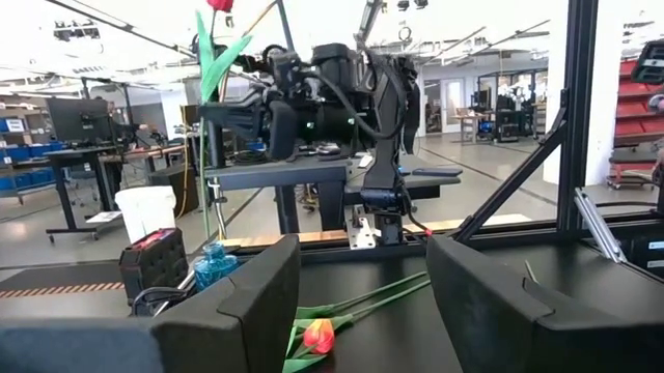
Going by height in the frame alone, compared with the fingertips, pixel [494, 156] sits higher.
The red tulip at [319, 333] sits 32.3 centimetres from the gripper's fingertips.
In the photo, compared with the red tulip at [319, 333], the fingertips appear higher.
